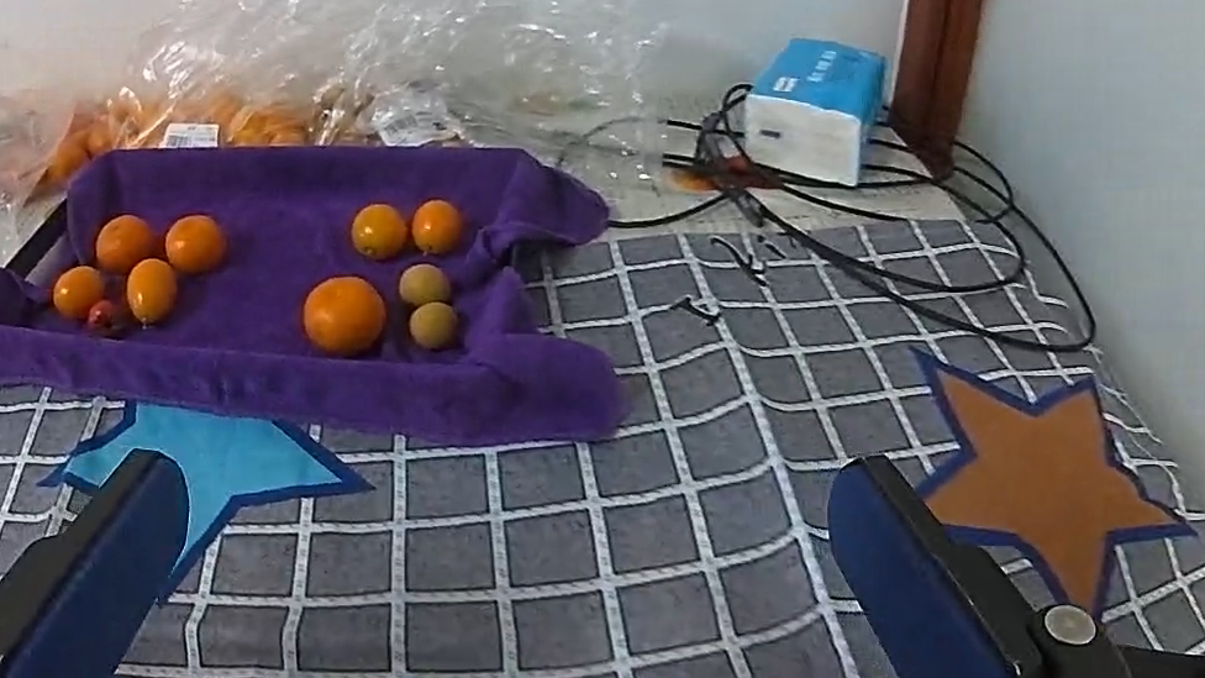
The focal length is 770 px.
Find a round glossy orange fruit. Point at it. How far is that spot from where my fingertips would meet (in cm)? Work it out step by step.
Where the fingertips would meet: pixel (513, 451), depth: about 12.9 cm
Round glossy orange fruit: pixel (346, 311), depth: about 37.6 cm
Ahead = object depth - fingertip depth = 37.6 - 12.9 = 24.7 cm
Right of the fingertips: about -8.2 cm
Down from the fingertips: about -0.1 cm
Distance = sqrt(ahead^2 + right^2 + down^2) = sqrt(24.7^2 + (-8.2)^2 + (-0.1)^2) = 26.0 cm
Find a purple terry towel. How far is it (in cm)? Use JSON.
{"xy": [552, 400], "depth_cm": 34.3}
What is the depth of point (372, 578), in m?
0.290
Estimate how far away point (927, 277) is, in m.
0.430
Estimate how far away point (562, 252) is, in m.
0.462
